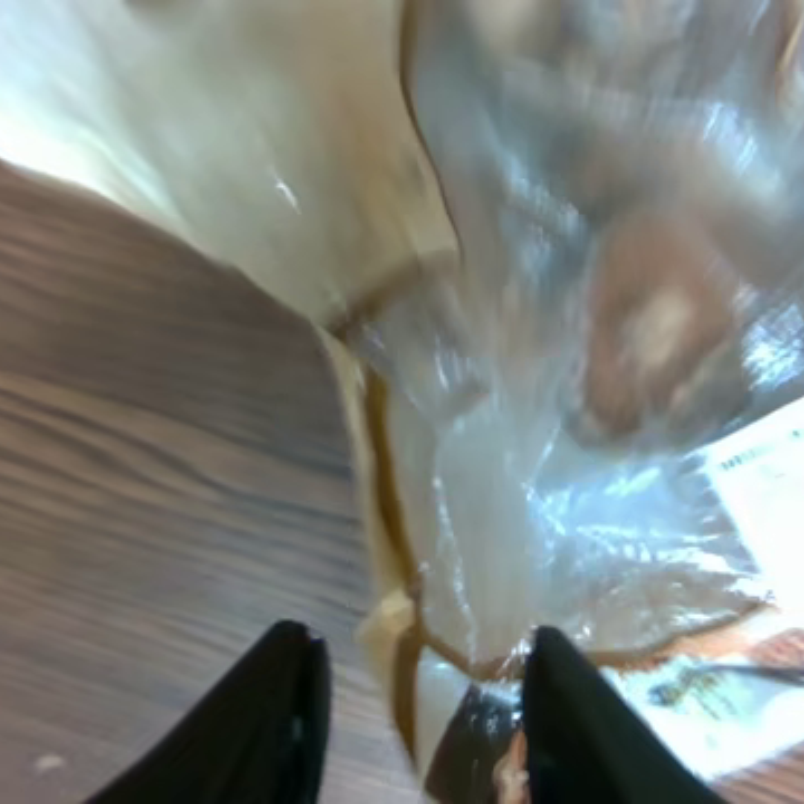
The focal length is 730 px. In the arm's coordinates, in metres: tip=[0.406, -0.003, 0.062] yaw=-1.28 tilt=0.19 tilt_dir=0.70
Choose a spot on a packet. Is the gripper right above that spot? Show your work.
Packet: pixel (738, 425)
Spot straight below the gripper: (427, 552)
Error right in the image ≈ 0.050 m
Error up in the image ≈ 0.024 m
Image right, in the arm's axes = (cos(yaw), sin(yaw)) = (cos(-1.28), sin(-1.28)) = (0.287, -0.958)
Image up, in the arm's axes = (-sin(yaw), cos(yaw)) = (0.958, 0.287)
Move = error right · image right + error up · image up = 0.050 · (0.287, -0.958) + 0.024 · (0.958, 0.287) = (0.037, -0.041) m
Goal = tip + move = (0.406, -0.003) + (0.037, -0.041) = (0.443, -0.044) m
Length of the move = √(0.037² + (-0.041)²) = 0.055 m
Lined up (within 0.02 m)? 0.055 ≥ 0.02, so no
